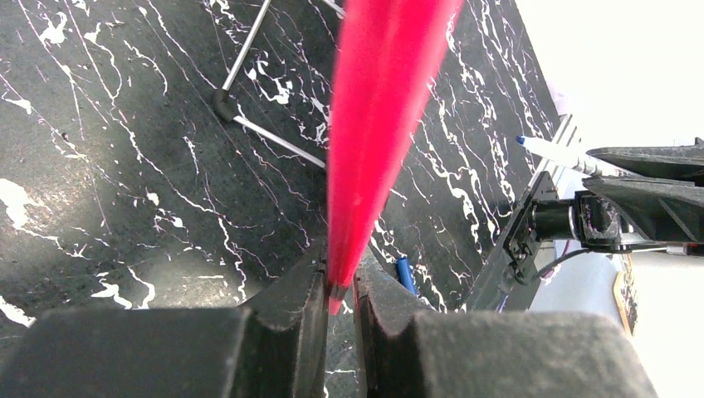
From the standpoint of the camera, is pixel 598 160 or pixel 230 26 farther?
pixel 230 26

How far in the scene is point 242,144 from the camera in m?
0.28

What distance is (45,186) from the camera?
199 millimetres

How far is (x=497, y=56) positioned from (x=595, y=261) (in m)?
0.49

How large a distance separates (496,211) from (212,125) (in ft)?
1.32

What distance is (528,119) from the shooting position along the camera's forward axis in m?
0.60

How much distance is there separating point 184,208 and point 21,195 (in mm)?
85

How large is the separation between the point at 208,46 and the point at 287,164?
0.11 m

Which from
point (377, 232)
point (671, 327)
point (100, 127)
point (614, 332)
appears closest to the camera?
point (614, 332)

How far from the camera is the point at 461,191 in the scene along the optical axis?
0.46m

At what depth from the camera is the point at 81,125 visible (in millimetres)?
212

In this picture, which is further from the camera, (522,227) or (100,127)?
(522,227)

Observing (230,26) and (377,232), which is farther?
(377,232)

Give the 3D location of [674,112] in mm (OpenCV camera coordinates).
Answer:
(567, -156, 610)

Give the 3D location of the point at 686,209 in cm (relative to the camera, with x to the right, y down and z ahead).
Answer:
(18.6, 0.4, 19.3)

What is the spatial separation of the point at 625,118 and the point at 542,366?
82.2 centimetres

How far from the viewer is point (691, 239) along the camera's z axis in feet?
0.69

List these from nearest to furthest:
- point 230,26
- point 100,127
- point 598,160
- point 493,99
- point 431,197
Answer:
point 598,160 < point 100,127 < point 230,26 < point 431,197 < point 493,99

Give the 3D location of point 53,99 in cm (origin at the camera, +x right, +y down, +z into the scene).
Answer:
(-16.9, -6.0, 20.5)

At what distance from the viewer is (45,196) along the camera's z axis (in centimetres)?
19.9

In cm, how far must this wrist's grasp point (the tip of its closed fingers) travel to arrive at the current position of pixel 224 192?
14.5

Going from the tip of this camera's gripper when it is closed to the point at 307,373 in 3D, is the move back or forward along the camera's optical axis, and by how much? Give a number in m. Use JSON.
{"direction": "back", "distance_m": 0.075}

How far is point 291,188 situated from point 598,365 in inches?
10.96

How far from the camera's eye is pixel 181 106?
0.25 metres

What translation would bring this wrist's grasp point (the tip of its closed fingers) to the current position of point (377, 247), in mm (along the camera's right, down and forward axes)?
(34, 27, 206)

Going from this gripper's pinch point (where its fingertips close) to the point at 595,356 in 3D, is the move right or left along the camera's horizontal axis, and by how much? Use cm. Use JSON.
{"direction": "right", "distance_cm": 2.4}

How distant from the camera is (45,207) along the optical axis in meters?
0.20
